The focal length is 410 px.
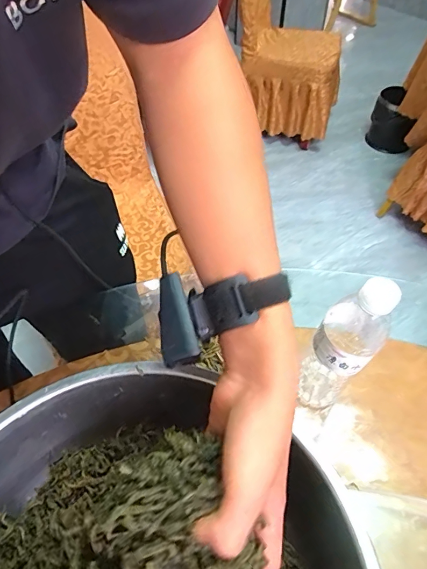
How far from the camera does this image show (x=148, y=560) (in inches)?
9.41

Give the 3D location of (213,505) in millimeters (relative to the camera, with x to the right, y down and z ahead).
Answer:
(0, 141, 260)

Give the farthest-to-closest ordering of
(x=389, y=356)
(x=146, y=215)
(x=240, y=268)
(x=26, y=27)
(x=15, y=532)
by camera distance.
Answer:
(x=146, y=215) → (x=389, y=356) → (x=15, y=532) → (x=240, y=268) → (x=26, y=27)

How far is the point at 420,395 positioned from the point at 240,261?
1.233 feet

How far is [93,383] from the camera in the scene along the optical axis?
0.370 m

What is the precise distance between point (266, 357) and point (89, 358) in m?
0.353

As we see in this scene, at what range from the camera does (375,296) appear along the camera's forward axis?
35.1 centimetres

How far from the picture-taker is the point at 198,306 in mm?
307

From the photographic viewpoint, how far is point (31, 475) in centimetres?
39.3

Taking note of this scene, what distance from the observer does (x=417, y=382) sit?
52.8cm

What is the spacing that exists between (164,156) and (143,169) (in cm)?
102.8

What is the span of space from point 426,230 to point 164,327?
1.630 metres

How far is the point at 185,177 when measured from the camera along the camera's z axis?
0.297 m

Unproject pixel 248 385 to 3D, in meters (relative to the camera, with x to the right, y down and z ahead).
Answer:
(0.025, 0.071, 0.285)

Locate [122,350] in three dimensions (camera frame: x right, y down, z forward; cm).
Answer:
(-12.5, 9.1, 56.0)

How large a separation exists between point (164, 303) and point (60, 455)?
217mm

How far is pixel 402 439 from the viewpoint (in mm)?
487

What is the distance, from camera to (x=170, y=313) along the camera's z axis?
31.1 cm

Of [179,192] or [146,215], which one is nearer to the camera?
[179,192]

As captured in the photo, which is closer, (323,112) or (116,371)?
(116,371)

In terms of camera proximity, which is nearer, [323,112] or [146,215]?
[146,215]

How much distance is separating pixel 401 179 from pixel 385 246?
0.290m

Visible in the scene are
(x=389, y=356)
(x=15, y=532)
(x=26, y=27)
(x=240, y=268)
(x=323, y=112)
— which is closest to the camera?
(x=26, y=27)
